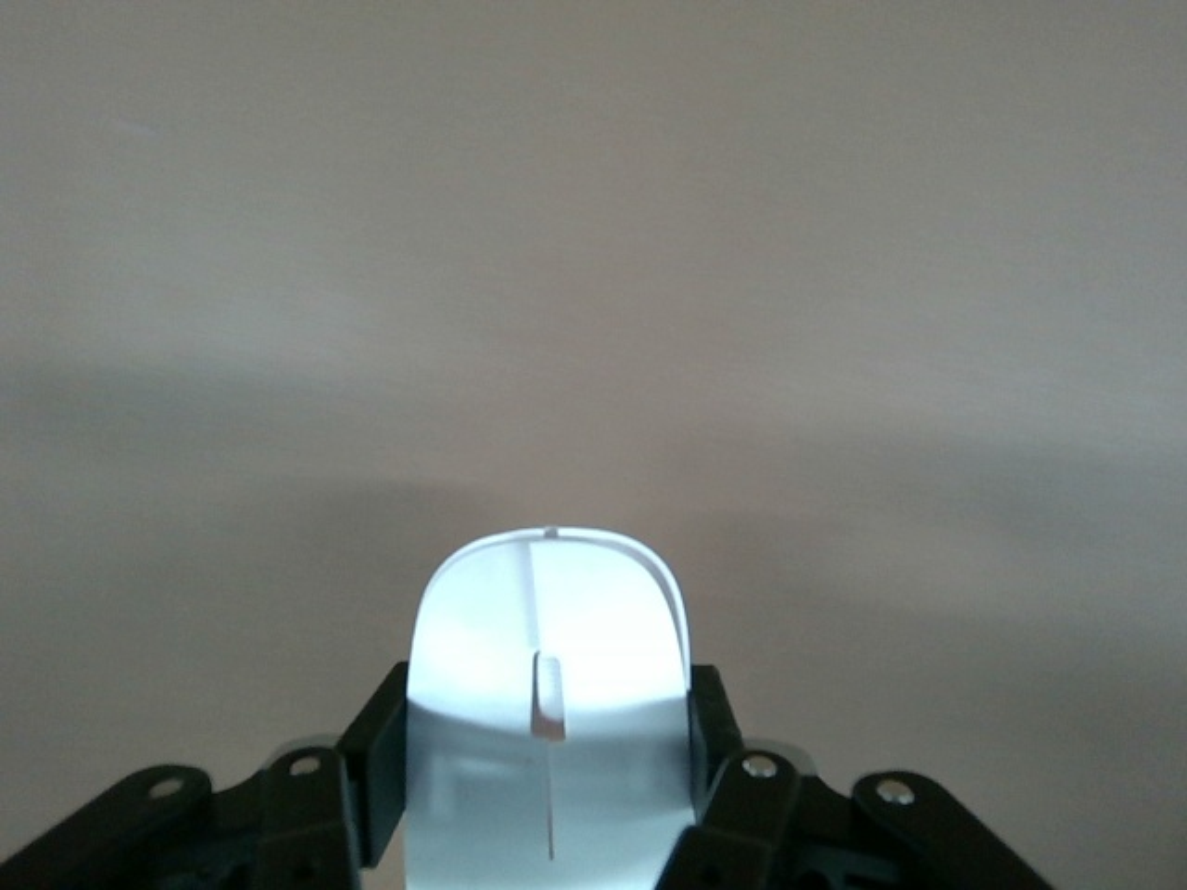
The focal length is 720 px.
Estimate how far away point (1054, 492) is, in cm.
24.9
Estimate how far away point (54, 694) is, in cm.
26.6
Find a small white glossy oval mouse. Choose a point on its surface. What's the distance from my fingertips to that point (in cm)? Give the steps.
Where the fingertips would meet: pixel (554, 724), depth ≈ 16.4 cm
Small white glossy oval mouse: pixel (551, 714), depth ≈ 13.1 cm
Ahead = object depth − fingertip depth = 13.1 − 16.4 = -3.3 cm
Right of the fingertips ≈ 0.2 cm
Down from the fingertips ≈ -1.4 cm
Distance = √(ahead² + right² + down²) = √((-3.3)² + 0.2² + (-1.4)²) = 3.6 cm
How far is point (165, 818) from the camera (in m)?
0.100
